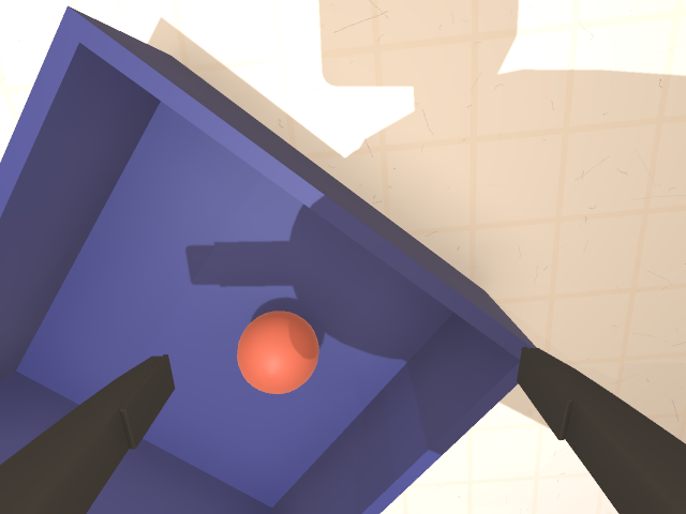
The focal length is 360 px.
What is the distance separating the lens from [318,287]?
0.191 metres

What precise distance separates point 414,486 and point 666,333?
0.174 m

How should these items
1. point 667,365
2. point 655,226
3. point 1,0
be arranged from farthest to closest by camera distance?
point 667,365 > point 655,226 > point 1,0

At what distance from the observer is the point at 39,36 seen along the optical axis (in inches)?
6.27

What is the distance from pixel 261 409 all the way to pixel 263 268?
8.9cm

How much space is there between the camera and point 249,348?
0.164 metres

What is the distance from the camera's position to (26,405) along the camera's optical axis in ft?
0.651

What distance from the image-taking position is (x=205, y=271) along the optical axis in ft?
0.620

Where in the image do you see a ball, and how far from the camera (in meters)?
(278,352), 0.161 meters

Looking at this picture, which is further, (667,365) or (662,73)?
(667,365)

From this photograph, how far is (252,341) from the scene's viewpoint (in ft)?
0.541

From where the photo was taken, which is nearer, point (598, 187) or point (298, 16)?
point (298, 16)

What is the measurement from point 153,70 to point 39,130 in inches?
1.64

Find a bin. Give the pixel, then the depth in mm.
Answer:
[195, 268], 189 mm

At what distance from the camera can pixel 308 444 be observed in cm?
22.3

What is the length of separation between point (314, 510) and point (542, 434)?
0.470 ft

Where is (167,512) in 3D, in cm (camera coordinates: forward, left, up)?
(20.0, 9.6, -14.1)

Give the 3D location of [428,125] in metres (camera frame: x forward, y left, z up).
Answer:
(0.169, -0.040, 0.061)

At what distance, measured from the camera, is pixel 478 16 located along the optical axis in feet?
0.509
